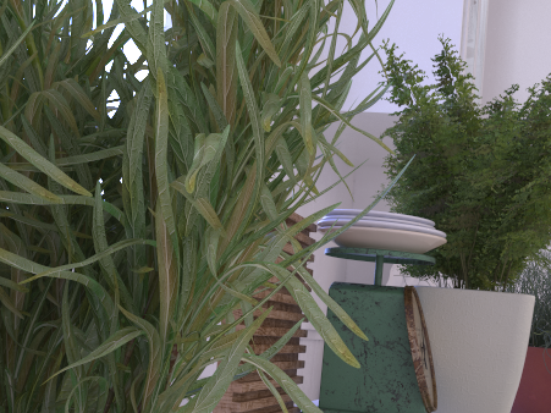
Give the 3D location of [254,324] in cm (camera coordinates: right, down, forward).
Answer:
(0, 3, 24)

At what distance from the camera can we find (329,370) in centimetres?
132

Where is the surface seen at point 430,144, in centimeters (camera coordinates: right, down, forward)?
(20, -8, 139)

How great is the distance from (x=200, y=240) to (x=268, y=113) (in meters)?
0.04

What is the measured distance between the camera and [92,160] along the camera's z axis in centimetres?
27

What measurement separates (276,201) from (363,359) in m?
1.06

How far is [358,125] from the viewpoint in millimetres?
2689

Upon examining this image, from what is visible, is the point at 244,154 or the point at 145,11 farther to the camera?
the point at 244,154

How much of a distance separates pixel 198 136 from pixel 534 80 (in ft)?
10.8

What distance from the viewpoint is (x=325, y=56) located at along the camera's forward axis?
8.40ft

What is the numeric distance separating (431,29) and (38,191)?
2354 mm

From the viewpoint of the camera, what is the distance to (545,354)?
165cm

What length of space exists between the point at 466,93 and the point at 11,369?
125 centimetres

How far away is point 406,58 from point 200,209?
233cm

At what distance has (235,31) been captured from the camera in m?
0.25

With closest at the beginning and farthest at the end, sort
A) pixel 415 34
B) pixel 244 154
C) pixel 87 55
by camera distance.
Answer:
pixel 244 154, pixel 87 55, pixel 415 34

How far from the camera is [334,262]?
3229 millimetres

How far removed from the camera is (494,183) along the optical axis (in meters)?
1.29

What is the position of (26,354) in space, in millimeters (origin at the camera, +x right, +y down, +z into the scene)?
(-64, 38, 281)

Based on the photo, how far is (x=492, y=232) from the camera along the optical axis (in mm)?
1399

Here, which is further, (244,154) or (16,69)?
(16,69)

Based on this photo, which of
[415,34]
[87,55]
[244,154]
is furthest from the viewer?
[415,34]
